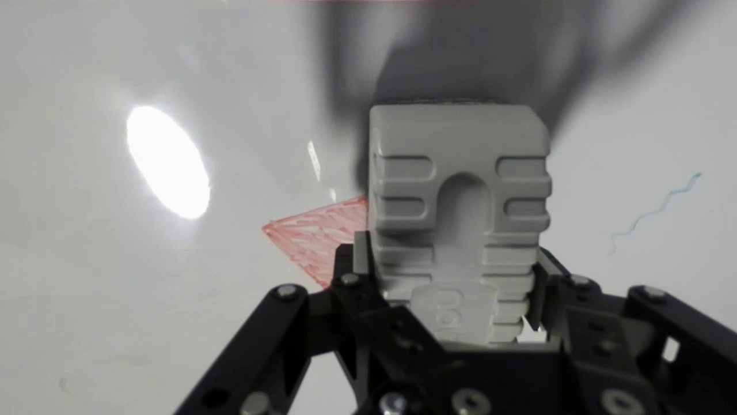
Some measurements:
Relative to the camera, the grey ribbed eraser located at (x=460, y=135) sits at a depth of 0.126 meters.
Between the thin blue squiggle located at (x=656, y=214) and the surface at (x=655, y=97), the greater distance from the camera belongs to the thin blue squiggle located at (x=656, y=214).
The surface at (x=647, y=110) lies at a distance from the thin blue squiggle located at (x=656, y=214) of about 0.070 meters.
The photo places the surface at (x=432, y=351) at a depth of 0.090 meters.
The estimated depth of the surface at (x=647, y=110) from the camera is 0.184 meters.
